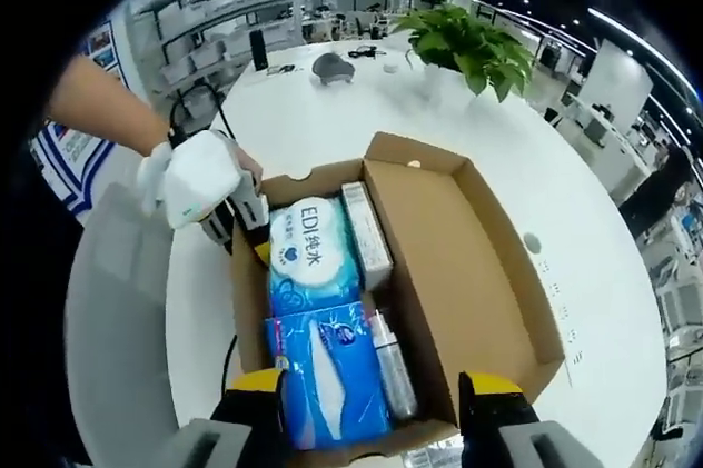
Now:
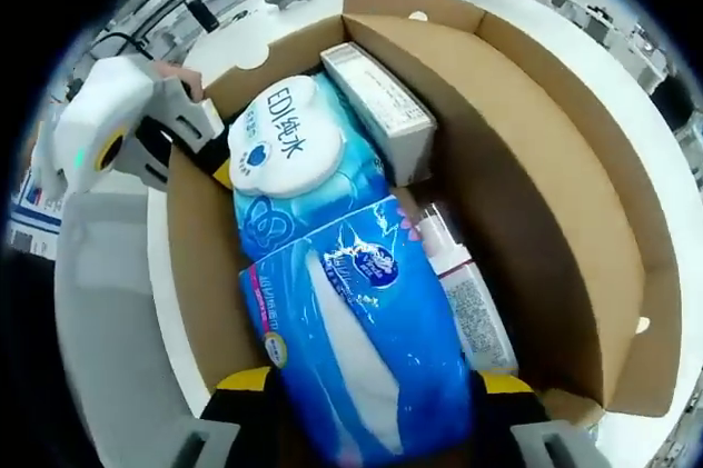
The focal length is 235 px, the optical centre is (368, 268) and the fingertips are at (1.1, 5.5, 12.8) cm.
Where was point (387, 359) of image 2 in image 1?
[342, 383]
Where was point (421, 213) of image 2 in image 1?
[374, 311]
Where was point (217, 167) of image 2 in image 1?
[258, 243]
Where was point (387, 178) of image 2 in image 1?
[360, 286]
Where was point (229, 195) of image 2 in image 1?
[264, 267]
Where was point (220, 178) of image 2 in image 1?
[259, 252]
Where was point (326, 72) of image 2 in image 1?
[341, 198]
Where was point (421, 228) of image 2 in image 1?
[371, 320]
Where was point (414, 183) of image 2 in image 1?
[375, 291]
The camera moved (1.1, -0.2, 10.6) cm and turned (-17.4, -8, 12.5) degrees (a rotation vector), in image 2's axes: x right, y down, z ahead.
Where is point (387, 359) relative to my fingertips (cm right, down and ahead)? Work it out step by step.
In image 1: (342, 383)
Lens distortion: too large to triangulate
Estimated depth: about 9.6 cm
Right of the camera: about 0.8 cm
Down from the camera: about 3.9 cm
Offset = (right, down, depth) - fingertips = (0.8, 3.9, 9.6) - (1.1, 5.5, 12.8) = (-0.3, -1.6, -3.2) cm
Would the fingertips close on that exact spot? maybe
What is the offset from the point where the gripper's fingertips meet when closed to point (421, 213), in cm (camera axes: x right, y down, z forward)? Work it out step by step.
In image 1: (374, 311)
Lens distortion: too large to triangulate
Estimated depth: about 14.1 cm
Right of the camera: about 3.3 cm
Down from the camera: about -3.4 cm
Offset = (right, down, depth) - fingertips = (3.3, -3.4, 14.1) - (1.1, 5.5, 12.8) = (2.2, -8.9, 1.3) cm
Would the fingertips close on that exact spot? no
